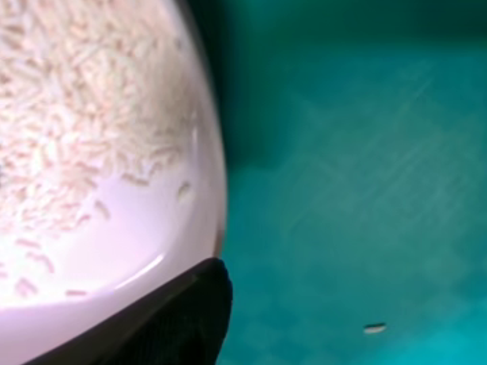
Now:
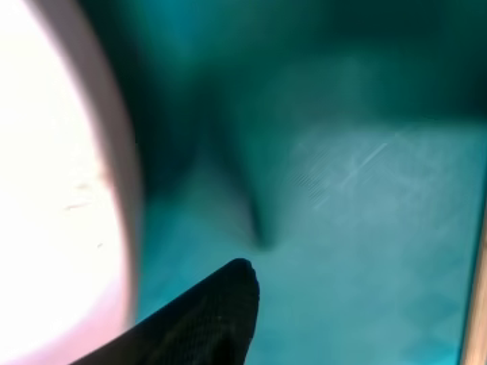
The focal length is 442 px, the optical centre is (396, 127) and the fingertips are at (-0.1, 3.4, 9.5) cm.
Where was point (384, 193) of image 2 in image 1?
[432, 124]
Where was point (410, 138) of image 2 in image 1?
[453, 63]
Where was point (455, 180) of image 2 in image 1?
out of view
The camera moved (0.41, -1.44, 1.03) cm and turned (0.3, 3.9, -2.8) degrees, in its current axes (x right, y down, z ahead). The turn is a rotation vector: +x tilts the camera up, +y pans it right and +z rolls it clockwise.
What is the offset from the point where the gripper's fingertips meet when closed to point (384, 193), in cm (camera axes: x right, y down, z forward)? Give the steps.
In image 1: (432, 124)
Lens distortion: small
Without the rotation = (432, 124) rotated by (-0.3, -3.9, 2.8) degrees = (402, 127)
Shift in y = 127 - 193 = -66 px
Pixels from centre = 127 - 127 = 0 px
Depth = (focal length * move down - pixels from centre * move ahead) / shift = (442 * (-1.44) - 0 * 1.03) / (-66) = (-636.48 - 0) / (-66) = -636.48 / (-66) = 9.6 cm
Right of the camera = (x - centre x) * depth / focal length = (384 - 396) * 9.6 / 442 = -0.3 cm
Down from the camera = (y - centre y) * depth / focal length = (193 - 127) * 9.6 / 442 = 1.4 cm
From the fingertips = (right, down, depth) - fingertips = (-0.3, 1.4, 9.6) - (-0.1, 3.4, 9.5) = (-0.2, -2.0, 0.1) cm
Between the fingers? maybe
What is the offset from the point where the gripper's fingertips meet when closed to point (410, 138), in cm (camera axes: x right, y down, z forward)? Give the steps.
In image 1: (453, 63)
Lens distortion: small
Without the rotation = (453, 63) rotated by (-0.3, -3.9, 2.8) degrees = (426, 68)
Shift in y = 68 - 138 = -70 px
Pixels from centre = 68 - 127 = -59 px
Depth = (focal length * move down - pixels from centre * move ahead) / shift = (442 * (-1.44) - (-59) * 1.03) / (-70) = (-636.48 - (-60.77)) / (-70) = -575.71 / (-70) = 8.2 cm
Right of the camera = (x - centre x) * depth / focal length = (410 - 396) * 8.2 / 442 = 0.3 cm
Down from the camera = (y - centre y) * depth / focal length = (138 - 127) * 8.2 / 442 = 0.2 cm
From the fingertips = (right, down, depth) - fingertips = (0.3, 0.2, 8.2) - (-0.1, 3.4, 9.5) = (0.4, -3.2, -1.3) cm
Between the fingers? no
